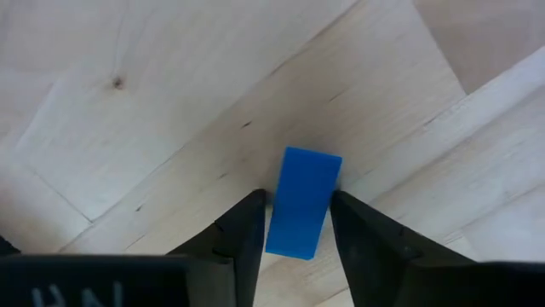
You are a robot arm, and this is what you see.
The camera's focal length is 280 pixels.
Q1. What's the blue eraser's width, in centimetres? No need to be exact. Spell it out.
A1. Two centimetres

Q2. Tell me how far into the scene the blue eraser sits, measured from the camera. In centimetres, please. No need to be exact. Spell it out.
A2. Ten centimetres

